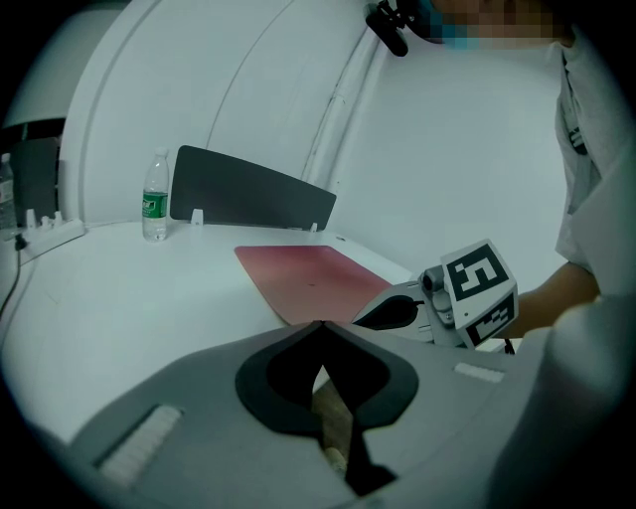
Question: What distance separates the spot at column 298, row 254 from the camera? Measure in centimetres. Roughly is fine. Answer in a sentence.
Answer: The distance between the lens and the spot at column 298, row 254 is 52 centimeters.

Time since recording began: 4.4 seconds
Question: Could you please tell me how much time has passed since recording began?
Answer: 4.4 seconds

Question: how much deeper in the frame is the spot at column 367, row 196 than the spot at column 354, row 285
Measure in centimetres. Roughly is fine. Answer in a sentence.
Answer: Relative to the camera, the spot at column 367, row 196 is deeper than the spot at column 354, row 285 by 54 centimeters.

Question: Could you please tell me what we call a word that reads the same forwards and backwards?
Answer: A palindrome

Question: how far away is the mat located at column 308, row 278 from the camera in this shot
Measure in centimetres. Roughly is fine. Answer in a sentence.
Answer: Seen from the camera, the mat located at column 308, row 278 lies at a depth of 39 centimeters.

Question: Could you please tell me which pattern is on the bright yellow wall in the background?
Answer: The wall is white, not yellow.

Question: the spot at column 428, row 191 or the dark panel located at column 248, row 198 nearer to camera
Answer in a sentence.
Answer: Between the dark panel located at column 248, row 198 and the spot at column 428, row 191, the nearer to the camera turns out to be the dark panel located at column 248, row 198.

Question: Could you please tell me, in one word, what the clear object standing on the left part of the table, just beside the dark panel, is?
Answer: Bottle

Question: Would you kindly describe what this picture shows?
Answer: A wide-angle view from a gripper shows a white table with a reddish mat, a bottle and a dark upright panel, while a person on the right is near another gripper bearing black-and-white markers.

